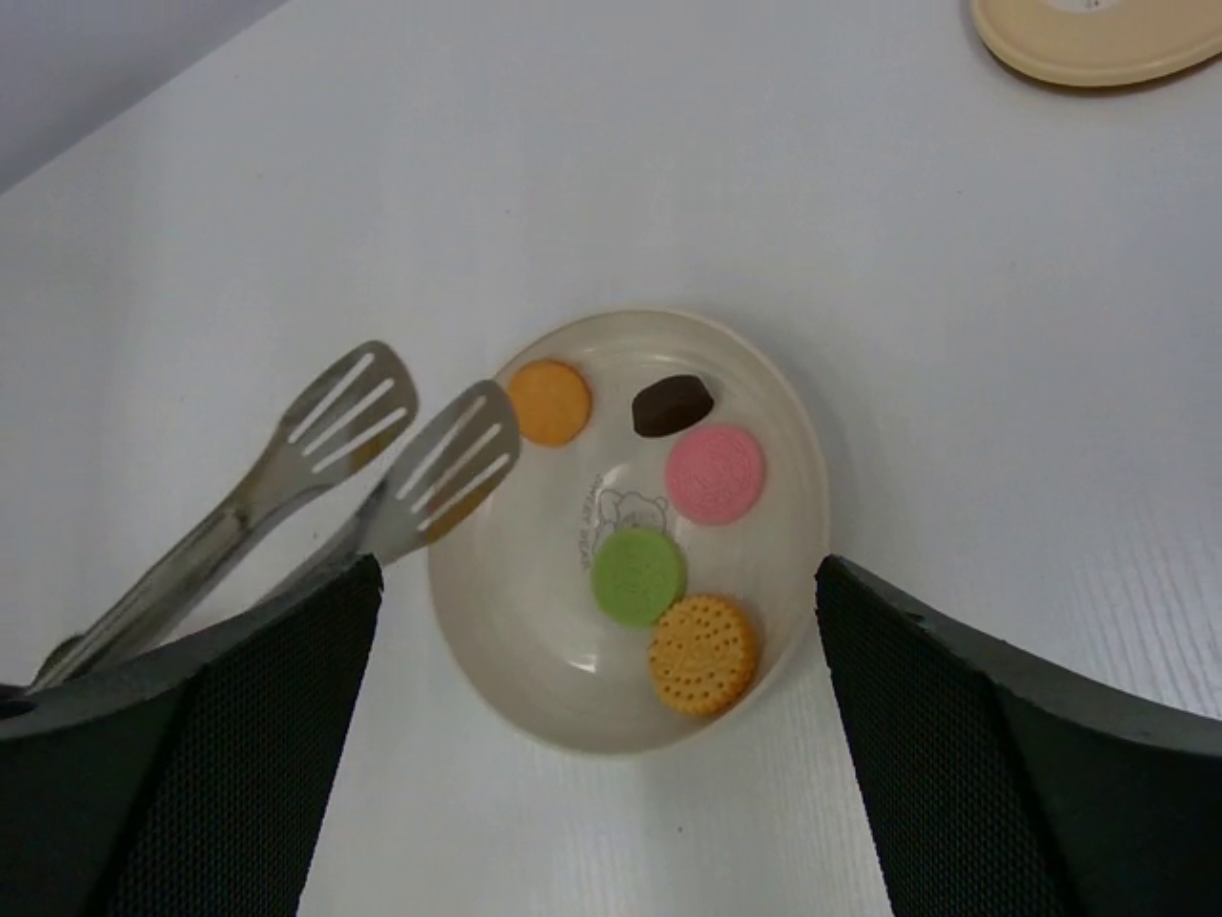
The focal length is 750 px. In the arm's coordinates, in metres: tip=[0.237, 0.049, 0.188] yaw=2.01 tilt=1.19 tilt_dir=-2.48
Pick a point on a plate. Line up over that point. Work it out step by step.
Plate: at (795, 556)
Where the gripper would land: (801, 614)
Gap right in the picture ~ -0.001 m
Gap up in the picture ~ 0.023 m
Picture right, in the arm's axes = (cos(yaw), sin(yaw)) = (cos(2.01), sin(2.01)) = (-0.425, 0.905)
Picture up, in the arm's axes = (-sin(yaw), cos(yaw)) = (-0.905, -0.425)
Move = gap right * picture right + gap up * picture up = -0.001 * (-0.425, 0.905) + 0.023 * (-0.905, -0.425) = (-0.020, -0.011) m
Goal = tip + move = (0.237, 0.049) + (-0.020, -0.011) = (0.217, 0.038) m
Length of the move = sqrt((-0.020)**2 + (-0.011)**2) = 0.023 m
Lined up before moving (within 0.02 m)? 0.023 >= 0.02, so no
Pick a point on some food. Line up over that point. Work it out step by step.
Food: at (716, 474)
Where the gripper would land: (801, 614)
Gap right in the picture ~ -0.033 m
Gap up in the picture ~ 0.060 m
Picture right, in the arm's axes = (cos(yaw), sin(yaw)) = (cos(2.01), sin(2.01)) = (-0.425, 0.905)
Picture up, in the arm's axes = (-sin(yaw), cos(yaw)) = (-0.905, -0.425)
Move = gap right * picture right + gap up * picture up = -0.033 * (-0.425, 0.905) + 0.060 * (-0.905, -0.425) = (-0.040, -0.055) m
Goal = tip + move = (0.237, 0.049) + (-0.040, -0.055) = (0.197, -0.006) m
Length of the move = sqrt((-0.040)**2 + (-0.055)**2) = 0.068 m
Lined up before moving (within 0.02 m)? 0.068 >= 0.02, so no
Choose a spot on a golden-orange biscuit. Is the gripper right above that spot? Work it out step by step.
Golden-orange biscuit: at (699, 656)
Where the gripper would land: (801, 614)
Gap right in the picture ~ -0.039 m
Gap up in the picture ~ -0.016 m
Picture right, in the arm's axes = (cos(yaw), sin(yaw)) = (cos(2.01), sin(2.01)) = (-0.425, 0.905)
Picture up, in the arm's axes = (-sin(yaw), cos(yaw)) = (-0.905, -0.425)
Move = gap right * picture right + gap up * picture up = -0.039 * (-0.425, 0.905) + (-0.016) * (-0.905, -0.425) = (0.031, -0.028) m
Goal = tip + move = (0.237, 0.049) + (0.031, -0.028) = (0.268, 0.021) m
Length of the move = sqrt(0.031**2 + (-0.028)**2) = 0.042 m
Lined up (within 0.02 m)? 0.042 >= 0.02, so no
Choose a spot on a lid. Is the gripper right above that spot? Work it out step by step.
Lid: at (1096, 37)
Where the gripper would land: (801, 614)
Gap right in the picture ~ 0.131 m
Gap up in the picture ~ 0.217 m
Picture right, in the arm's axes = (cos(yaw), sin(yaw)) = (cos(2.01), sin(2.01)) = (-0.425, 0.905)
Picture up, in the arm's axes = (-sin(yaw), cos(yaw)) = (-0.905, -0.425)
Move = gap right * picture right + gap up * picture up = 0.131 * (-0.425, 0.905) + 0.217 * (-0.905, -0.425) = (-0.252, 0.026) m
Goal = tip + move = (0.237, 0.049) + (-0.252, 0.026) = (-0.015, 0.075) m
Length of the move = sqrt((-0.252)**2 + 0.026**2) = 0.253 m
Lined up (within 0.02 m)? 0.253 >= 0.02, so no
